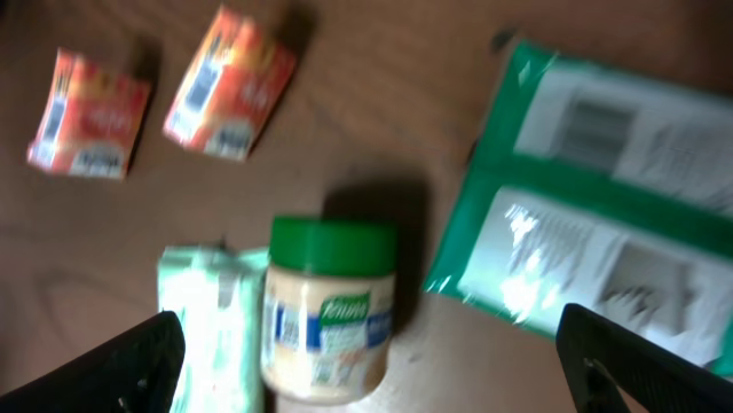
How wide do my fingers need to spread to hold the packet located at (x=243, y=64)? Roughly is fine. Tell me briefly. 5 centimetres wide.
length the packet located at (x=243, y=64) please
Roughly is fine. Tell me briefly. Best guess, 8 centimetres.
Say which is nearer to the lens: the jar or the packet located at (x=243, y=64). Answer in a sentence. That would be the jar.
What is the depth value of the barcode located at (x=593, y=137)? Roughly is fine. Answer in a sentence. It's about 18 centimetres away.
